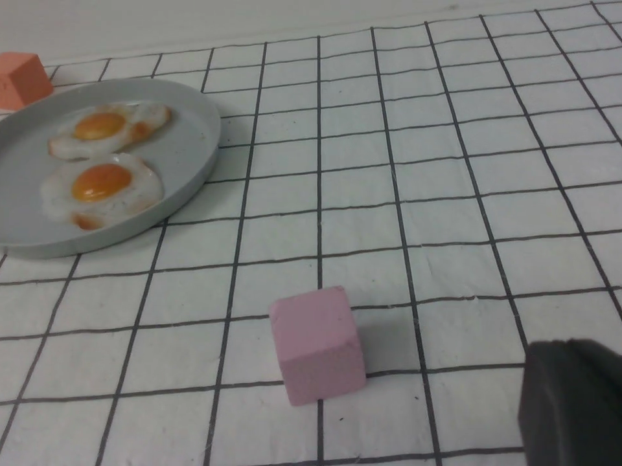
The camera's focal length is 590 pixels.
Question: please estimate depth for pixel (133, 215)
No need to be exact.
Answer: roughly 0.37 meters

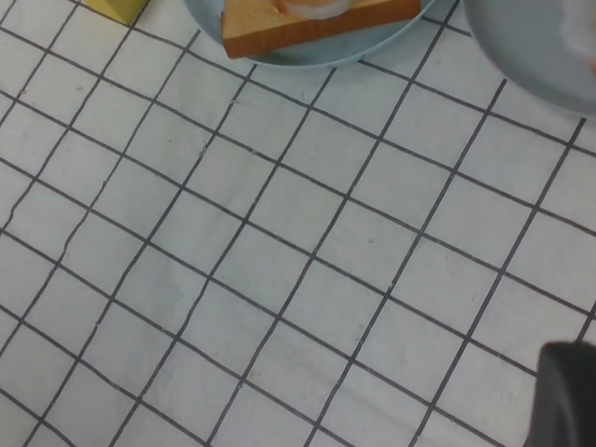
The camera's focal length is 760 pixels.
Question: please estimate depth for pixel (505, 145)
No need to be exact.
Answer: roughly 0.43 meters

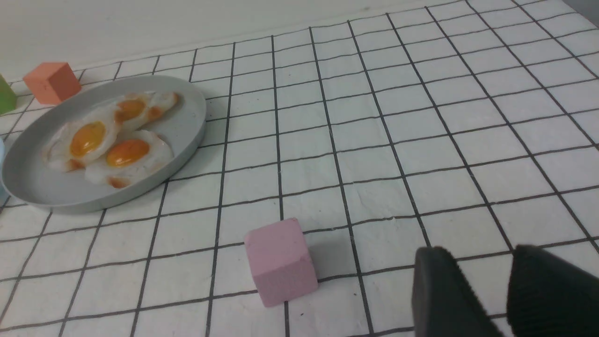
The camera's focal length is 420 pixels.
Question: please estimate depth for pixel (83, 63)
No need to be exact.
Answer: roughly 0.55 meters

